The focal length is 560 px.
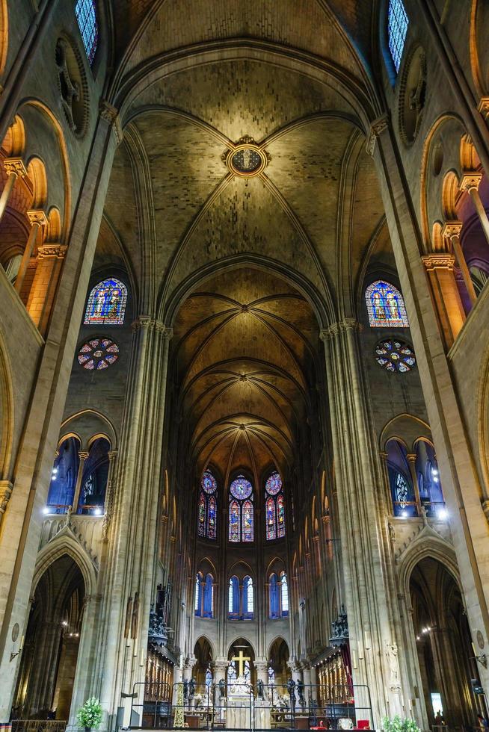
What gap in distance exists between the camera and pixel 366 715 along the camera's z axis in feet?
58.7

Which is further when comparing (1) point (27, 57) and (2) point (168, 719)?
(2) point (168, 719)

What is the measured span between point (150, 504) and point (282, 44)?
17101 mm

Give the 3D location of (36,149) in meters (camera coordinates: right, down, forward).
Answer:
(-4.49, -4.69, 12.19)

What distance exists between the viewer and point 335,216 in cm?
2505

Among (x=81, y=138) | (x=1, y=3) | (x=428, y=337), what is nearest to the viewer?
(x=1, y=3)

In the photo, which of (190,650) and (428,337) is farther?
(190,650)

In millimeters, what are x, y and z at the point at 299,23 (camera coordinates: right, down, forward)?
(1866, -11638, 19172)

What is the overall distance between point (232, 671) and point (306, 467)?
1190 cm

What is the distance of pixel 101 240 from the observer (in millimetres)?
25969

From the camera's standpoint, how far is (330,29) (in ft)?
60.8

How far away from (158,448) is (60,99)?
13.1 meters

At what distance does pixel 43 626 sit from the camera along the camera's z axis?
24.8 meters

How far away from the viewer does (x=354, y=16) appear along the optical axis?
58.5 feet

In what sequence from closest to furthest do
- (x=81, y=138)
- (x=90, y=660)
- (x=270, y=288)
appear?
1. (x=81, y=138)
2. (x=90, y=660)
3. (x=270, y=288)

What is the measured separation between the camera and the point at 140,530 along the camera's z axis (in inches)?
787

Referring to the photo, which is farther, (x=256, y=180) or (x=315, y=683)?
(x=315, y=683)

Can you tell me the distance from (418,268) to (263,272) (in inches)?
656

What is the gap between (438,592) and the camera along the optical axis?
2517 centimetres

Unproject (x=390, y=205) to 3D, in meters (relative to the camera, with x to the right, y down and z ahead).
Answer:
(3.87, -4.25, 14.97)

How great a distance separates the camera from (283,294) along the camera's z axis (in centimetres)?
2997

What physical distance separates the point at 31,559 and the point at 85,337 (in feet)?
51.5

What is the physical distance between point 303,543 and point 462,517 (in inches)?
1028
